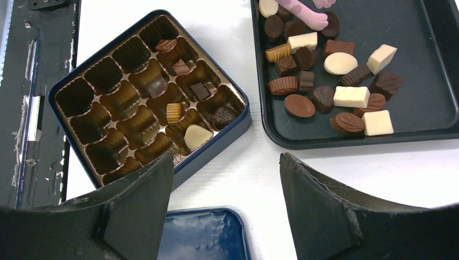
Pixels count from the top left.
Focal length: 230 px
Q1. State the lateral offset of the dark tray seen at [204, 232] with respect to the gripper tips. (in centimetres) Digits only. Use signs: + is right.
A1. -2.5

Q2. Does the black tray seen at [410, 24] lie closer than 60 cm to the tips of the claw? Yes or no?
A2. Yes

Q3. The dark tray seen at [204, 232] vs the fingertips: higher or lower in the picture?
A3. Lower

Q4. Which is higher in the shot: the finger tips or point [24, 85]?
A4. Point [24, 85]

